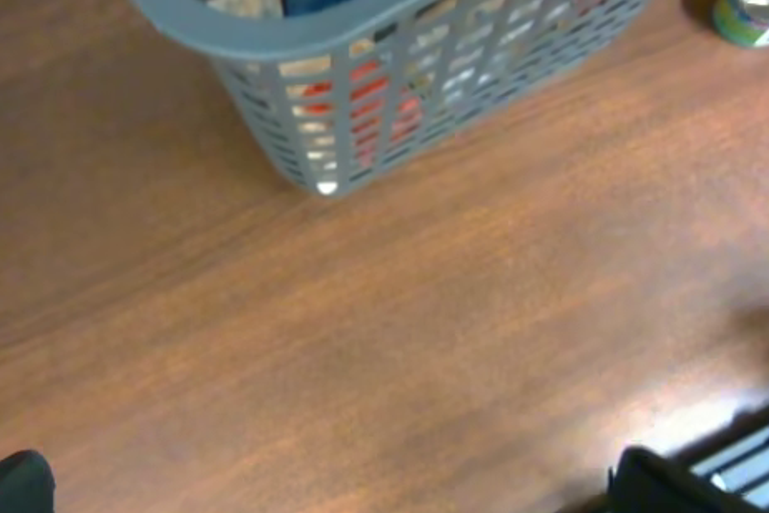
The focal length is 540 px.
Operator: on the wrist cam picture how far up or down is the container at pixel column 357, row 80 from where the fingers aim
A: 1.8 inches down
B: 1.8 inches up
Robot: B
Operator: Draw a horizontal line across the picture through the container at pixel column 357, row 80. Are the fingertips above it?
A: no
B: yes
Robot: A
